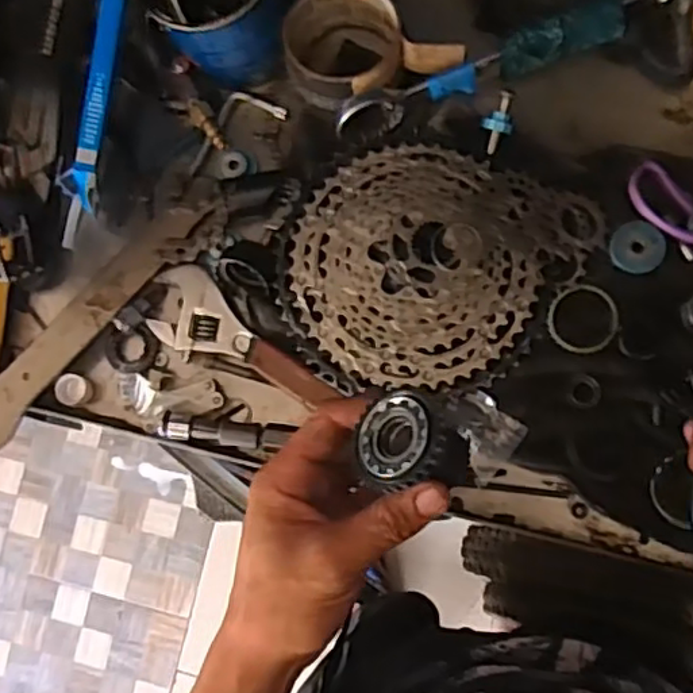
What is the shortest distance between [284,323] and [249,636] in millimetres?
254

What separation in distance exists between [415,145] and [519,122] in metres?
0.08

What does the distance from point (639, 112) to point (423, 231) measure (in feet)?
0.62

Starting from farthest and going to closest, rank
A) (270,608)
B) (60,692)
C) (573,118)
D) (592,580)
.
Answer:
(60,692), (592,580), (573,118), (270,608)

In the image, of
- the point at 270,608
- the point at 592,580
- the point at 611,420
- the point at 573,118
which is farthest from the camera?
the point at 592,580

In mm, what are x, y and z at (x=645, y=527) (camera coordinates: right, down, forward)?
(204, 124, 498)

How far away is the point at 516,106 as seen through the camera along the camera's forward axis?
1.825 ft

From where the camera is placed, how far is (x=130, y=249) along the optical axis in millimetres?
581

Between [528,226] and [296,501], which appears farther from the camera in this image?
[528,226]

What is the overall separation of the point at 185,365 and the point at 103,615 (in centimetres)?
103.1

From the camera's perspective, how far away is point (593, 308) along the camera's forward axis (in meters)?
0.52

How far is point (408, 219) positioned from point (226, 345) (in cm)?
16.1

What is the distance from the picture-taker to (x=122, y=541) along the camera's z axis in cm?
144.4

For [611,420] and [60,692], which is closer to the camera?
[611,420]

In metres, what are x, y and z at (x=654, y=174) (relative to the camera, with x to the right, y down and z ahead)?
(0.217, -0.120, 0.526)

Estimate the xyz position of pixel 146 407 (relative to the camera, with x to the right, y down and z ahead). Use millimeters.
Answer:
(-141, 44, 541)

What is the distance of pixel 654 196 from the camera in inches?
20.66

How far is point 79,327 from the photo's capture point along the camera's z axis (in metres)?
0.57

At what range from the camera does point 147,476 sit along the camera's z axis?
1476 millimetres

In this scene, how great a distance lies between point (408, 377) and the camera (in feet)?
1.73

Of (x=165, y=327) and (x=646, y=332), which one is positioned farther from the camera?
(x=165, y=327)

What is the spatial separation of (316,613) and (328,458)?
73 millimetres

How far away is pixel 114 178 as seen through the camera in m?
0.61
